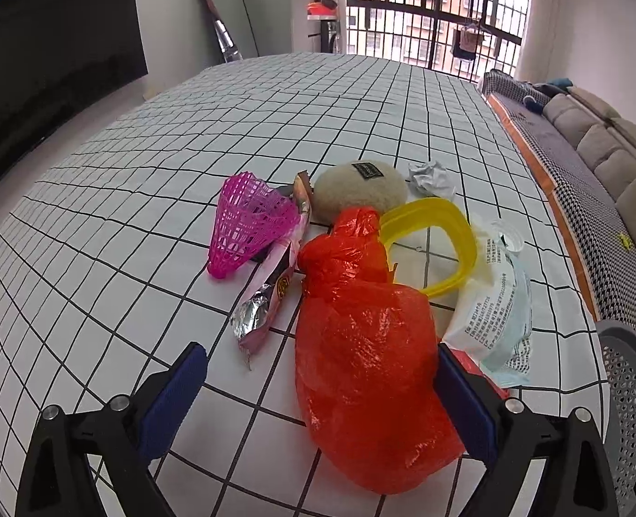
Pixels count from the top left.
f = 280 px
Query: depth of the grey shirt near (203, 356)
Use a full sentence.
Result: I can't answer that: there isn't a grey shirt in the photo.
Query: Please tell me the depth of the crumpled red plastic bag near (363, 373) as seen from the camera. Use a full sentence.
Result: The scene depth at the crumpled red plastic bag near (363, 373) is 8.9 centimetres.
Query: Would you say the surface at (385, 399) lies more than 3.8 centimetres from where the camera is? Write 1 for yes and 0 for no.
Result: 1
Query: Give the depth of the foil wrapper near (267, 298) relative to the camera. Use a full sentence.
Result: The foil wrapper near (267, 298) lies at roughly 15.0 centimetres from the camera.
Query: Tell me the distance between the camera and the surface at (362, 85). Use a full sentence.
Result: By my estimate, the surface at (362, 85) is 50.5 centimetres from the camera.
